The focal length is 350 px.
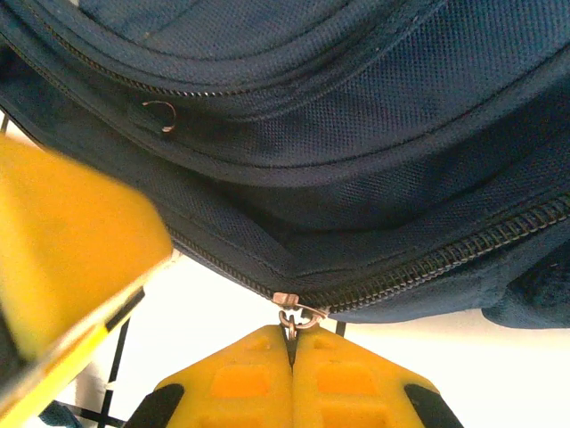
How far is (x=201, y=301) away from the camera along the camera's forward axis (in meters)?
0.163

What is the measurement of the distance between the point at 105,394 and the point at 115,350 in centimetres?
2.0

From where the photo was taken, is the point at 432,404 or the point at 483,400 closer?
the point at 432,404

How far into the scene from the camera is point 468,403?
0.460 feet

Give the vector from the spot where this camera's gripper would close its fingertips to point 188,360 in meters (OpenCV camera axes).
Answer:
(-0.046, 0.031, 0.067)

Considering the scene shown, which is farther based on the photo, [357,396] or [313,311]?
[313,311]

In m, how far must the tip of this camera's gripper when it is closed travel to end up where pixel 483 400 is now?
0.098

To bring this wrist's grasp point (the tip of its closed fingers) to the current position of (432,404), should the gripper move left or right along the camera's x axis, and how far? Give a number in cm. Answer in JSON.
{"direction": "right", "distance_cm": 2.2}

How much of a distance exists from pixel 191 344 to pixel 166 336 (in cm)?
1.2

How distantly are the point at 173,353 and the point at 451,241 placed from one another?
0.438 feet

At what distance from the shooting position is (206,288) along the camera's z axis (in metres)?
0.163

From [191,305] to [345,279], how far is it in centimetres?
9.9

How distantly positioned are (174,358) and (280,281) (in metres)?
0.098

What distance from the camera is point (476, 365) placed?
14.2 cm

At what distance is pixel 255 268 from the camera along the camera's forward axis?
0.093m

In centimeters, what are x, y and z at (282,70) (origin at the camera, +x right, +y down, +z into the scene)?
(0.0, -3.0, 7.1)

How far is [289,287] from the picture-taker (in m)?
0.090

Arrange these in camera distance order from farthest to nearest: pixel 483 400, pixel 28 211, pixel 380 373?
pixel 483 400, pixel 380 373, pixel 28 211

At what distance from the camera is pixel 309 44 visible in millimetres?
68

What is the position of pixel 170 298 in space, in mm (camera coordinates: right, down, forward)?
(-54, 38, 165)

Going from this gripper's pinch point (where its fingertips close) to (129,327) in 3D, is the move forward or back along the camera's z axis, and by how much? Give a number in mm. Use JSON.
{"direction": "forward", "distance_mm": 73}

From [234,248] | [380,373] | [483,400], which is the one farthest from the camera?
[483,400]

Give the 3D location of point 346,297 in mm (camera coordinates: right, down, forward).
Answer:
(15, 19, 86)

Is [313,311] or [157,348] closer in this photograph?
[313,311]

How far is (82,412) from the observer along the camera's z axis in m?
0.164

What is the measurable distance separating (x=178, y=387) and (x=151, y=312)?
4.45 inches

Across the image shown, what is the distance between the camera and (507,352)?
0.141m
